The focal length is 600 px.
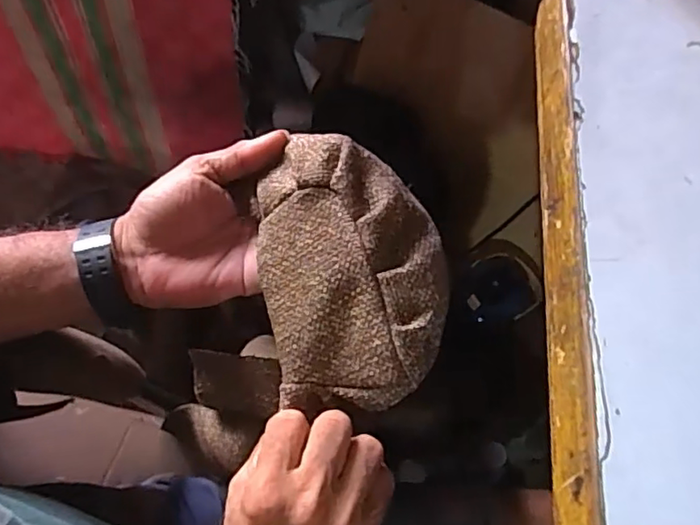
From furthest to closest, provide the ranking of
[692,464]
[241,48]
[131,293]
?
[241,48] → [131,293] → [692,464]

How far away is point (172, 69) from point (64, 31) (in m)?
0.15

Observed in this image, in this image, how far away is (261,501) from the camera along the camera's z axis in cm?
31.3

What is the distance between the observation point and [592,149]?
0.39 meters

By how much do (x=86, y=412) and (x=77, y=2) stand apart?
1.840 feet

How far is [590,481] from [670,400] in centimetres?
6.3

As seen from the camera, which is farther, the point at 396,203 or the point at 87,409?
the point at 87,409

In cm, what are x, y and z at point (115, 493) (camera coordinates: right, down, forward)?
(-19.4, 19.2, 48.8)

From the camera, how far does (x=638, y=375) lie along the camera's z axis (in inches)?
12.85

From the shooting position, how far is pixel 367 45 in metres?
1.03

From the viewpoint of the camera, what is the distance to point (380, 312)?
1.132 ft

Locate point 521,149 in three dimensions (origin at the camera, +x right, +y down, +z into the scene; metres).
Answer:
(0.276, -0.180, 0.968)

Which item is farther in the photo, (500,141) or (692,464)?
(500,141)

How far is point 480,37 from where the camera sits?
0.93 metres

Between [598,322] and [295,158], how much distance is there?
0.661 feet

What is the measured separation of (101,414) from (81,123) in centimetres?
62.8

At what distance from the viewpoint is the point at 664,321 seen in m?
0.34

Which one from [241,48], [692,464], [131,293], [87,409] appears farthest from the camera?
[241,48]

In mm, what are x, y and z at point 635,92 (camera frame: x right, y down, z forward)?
(193, -114, 411)

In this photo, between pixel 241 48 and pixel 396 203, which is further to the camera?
pixel 241 48

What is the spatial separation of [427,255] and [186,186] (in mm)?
155

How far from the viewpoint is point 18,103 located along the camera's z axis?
3.307 feet

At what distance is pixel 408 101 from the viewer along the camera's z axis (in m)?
1.03
